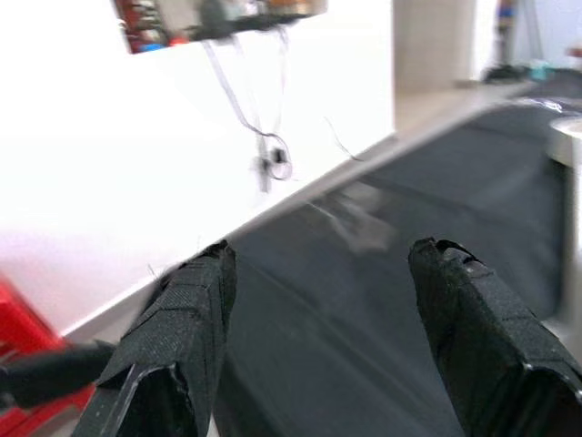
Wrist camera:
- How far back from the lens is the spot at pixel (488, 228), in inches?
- 15.2 in
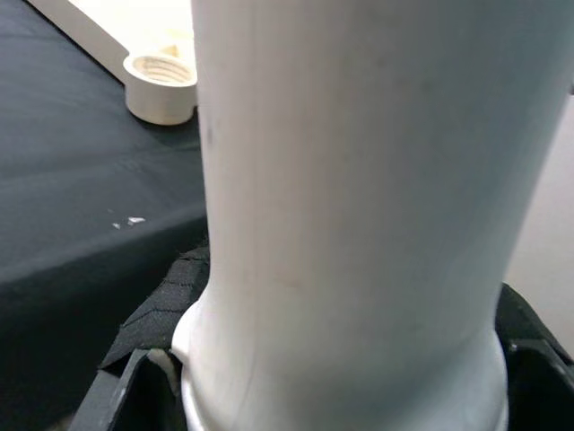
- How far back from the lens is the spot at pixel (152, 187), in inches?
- 9.8 in
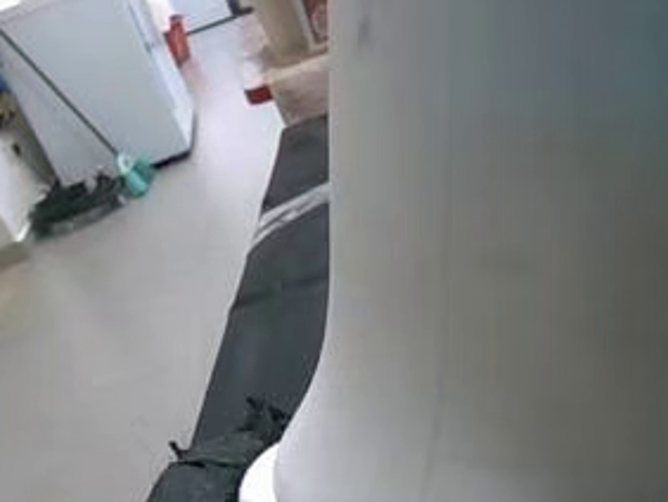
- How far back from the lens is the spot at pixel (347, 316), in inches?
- 2.5 in
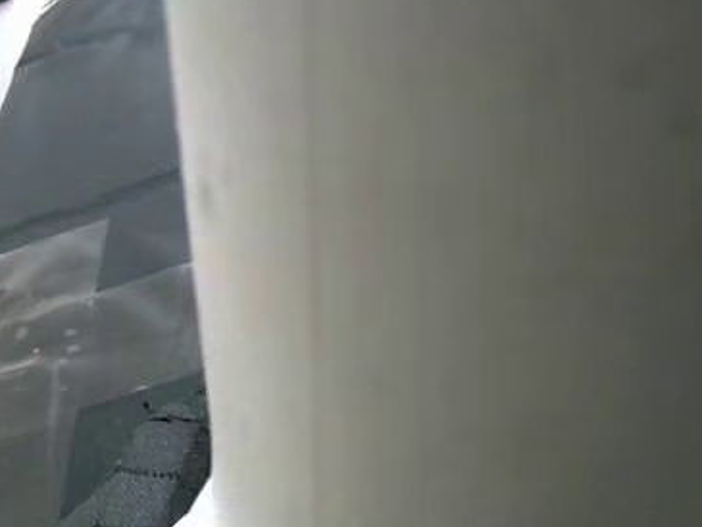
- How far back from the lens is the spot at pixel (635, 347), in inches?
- 1.7 in
